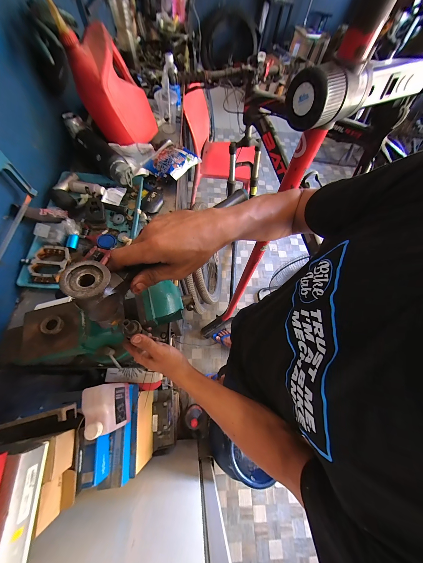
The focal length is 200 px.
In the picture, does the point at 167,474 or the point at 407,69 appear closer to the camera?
the point at 407,69

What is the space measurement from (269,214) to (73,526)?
0.856 metres

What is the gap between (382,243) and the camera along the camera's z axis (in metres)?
0.194

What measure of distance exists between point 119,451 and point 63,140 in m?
1.102

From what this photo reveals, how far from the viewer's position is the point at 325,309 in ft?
0.725

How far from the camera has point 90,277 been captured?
199 millimetres

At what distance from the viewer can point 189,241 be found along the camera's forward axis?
237 millimetres

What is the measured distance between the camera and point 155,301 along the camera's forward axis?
39.6 centimetres

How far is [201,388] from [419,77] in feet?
2.219

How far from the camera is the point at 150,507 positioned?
0.574 metres

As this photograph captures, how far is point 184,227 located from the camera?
239 millimetres

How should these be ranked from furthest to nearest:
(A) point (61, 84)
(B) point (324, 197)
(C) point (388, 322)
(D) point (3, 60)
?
(A) point (61, 84) > (D) point (3, 60) > (B) point (324, 197) > (C) point (388, 322)

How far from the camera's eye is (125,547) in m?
0.445

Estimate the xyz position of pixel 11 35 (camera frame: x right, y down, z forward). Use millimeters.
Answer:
(-548, -675, 549)

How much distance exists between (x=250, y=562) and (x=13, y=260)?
66.10 inches

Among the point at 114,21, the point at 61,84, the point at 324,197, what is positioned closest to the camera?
the point at 324,197

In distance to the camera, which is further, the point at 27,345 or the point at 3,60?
the point at 3,60

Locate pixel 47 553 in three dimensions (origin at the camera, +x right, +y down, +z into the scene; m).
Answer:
(-0.352, 0.585, 0.428)

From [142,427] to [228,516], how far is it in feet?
2.401

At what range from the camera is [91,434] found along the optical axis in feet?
1.666

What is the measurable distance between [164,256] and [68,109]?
0.912m

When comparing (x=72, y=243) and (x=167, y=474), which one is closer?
(x=72, y=243)

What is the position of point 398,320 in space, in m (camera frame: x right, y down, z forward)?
(0.147, 0.031, 0.157)
